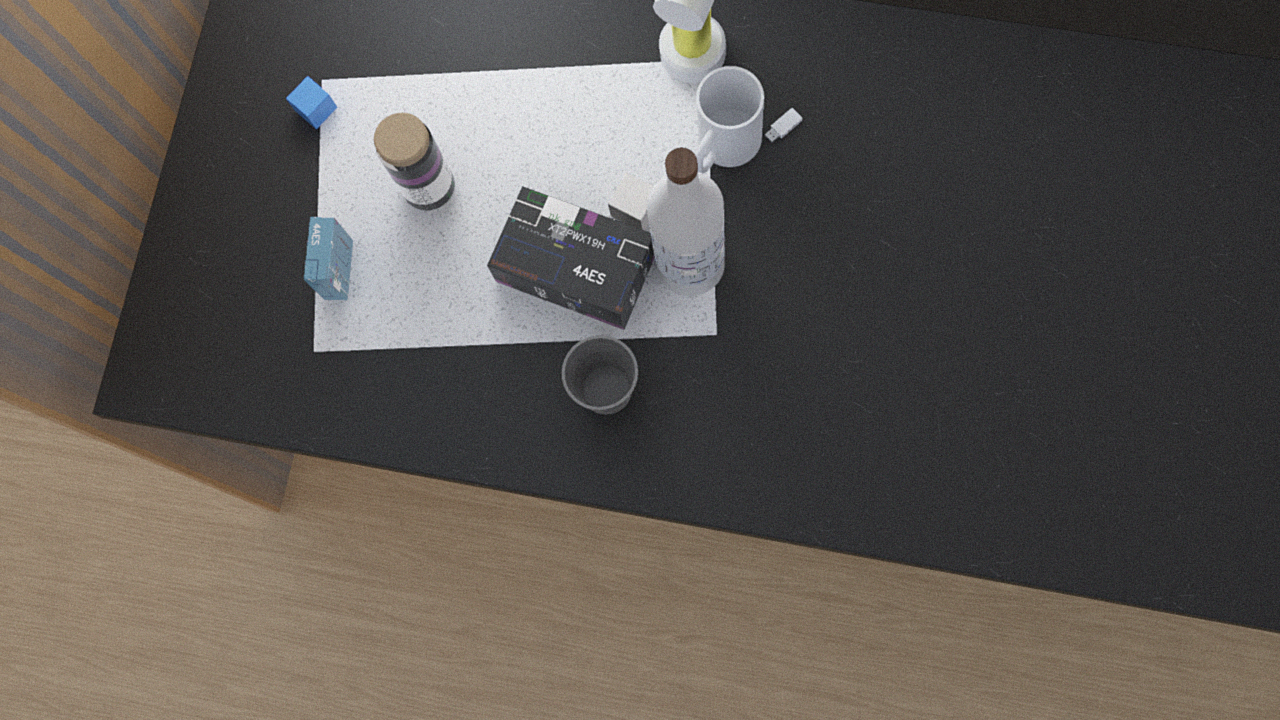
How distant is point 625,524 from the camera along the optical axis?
7.699 ft

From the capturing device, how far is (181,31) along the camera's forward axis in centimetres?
174.1

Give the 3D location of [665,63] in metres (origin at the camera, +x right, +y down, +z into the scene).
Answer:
(0.029, -0.339, 1.596)

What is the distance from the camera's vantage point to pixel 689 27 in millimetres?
1484

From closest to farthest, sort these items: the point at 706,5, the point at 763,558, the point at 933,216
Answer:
the point at 706,5, the point at 933,216, the point at 763,558

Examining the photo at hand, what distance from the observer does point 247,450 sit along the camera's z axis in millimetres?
2195

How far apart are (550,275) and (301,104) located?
14.43 inches

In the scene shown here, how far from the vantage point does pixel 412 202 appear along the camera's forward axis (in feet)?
5.155

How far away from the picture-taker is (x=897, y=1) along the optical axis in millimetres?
2060

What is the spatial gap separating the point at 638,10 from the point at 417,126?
1.101ft

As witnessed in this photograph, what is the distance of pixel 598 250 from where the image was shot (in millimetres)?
1505

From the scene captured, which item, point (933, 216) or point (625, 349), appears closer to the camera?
point (625, 349)

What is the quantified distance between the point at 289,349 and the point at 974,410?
759 mm

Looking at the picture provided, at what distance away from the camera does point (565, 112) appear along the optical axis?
1613 mm

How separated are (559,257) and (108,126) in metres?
0.556

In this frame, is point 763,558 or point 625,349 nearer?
point 625,349

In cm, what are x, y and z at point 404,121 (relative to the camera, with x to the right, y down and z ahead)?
(-24.7, -25.0, 146.3)
